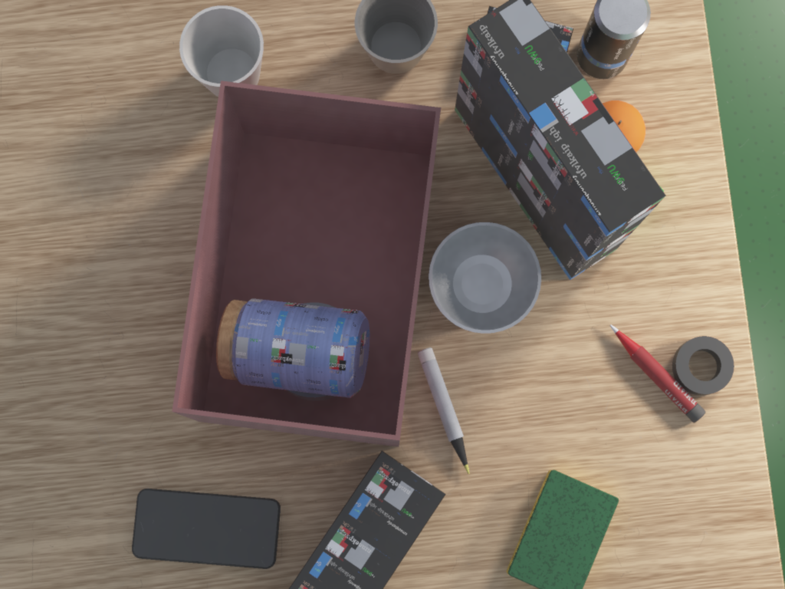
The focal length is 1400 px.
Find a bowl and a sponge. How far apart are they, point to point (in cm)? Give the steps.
Bowl: pixel (484, 278), depth ≈ 140.2 cm
Sponge: pixel (562, 534), depth ≈ 134.4 cm
Offset in the image plane ≈ 25.7 cm
Depth offset = 140.2 − 134.4 = 5.8 cm
Distance = √(offset in the image plane² + depth offset²) = √(25.7² + 5.8²) = 26.3 cm
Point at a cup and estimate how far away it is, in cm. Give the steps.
Pixel: (222, 47)
Opposite edges: (183, 60), (262, 37)
Span in the image = √((262 − 183)² + (60 − 37)²) = 82 px
Actual span ≈ 8.0 cm
Distance = focal length × actual span / span in the image = 1400 × 8.0 / 82 = 136.6 cm
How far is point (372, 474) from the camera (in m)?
1.31
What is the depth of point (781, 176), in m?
2.09
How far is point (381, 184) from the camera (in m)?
1.42
